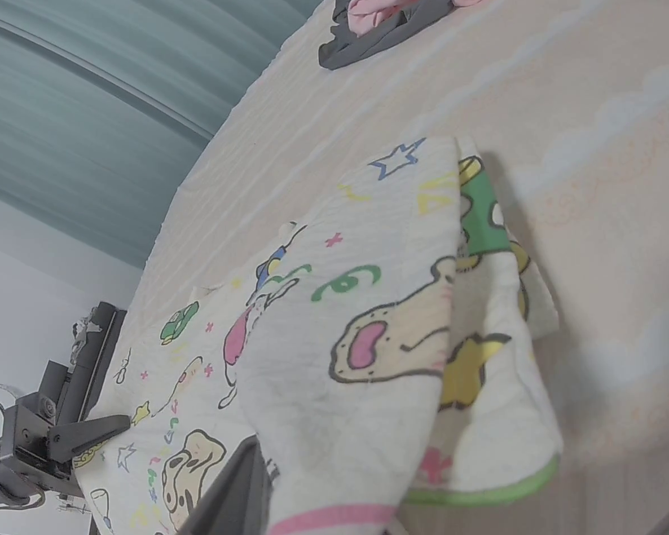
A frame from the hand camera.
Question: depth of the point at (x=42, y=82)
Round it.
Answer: 0.97m

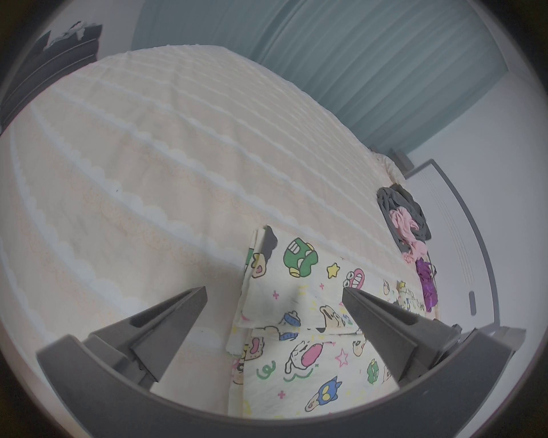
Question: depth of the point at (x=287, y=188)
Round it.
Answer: 0.23m

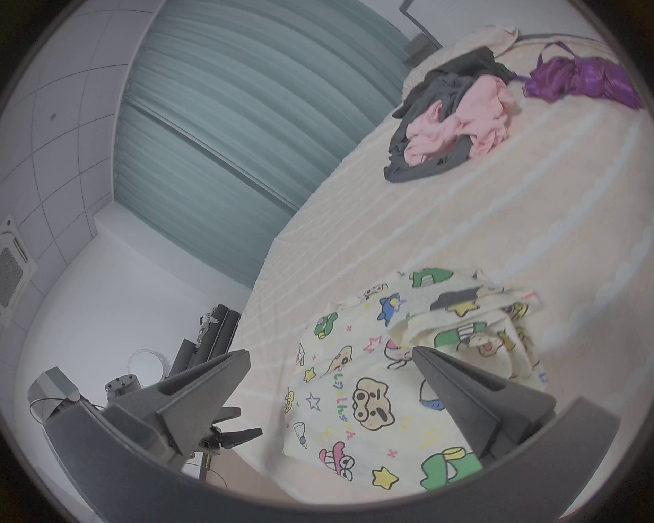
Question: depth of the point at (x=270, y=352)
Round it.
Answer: 0.44m

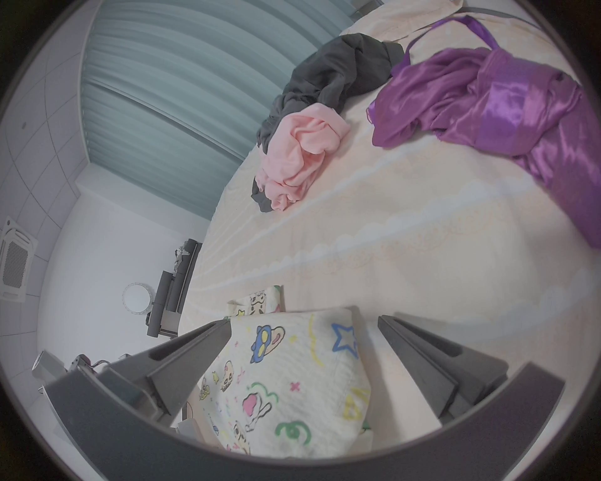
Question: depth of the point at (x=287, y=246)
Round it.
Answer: 0.22m

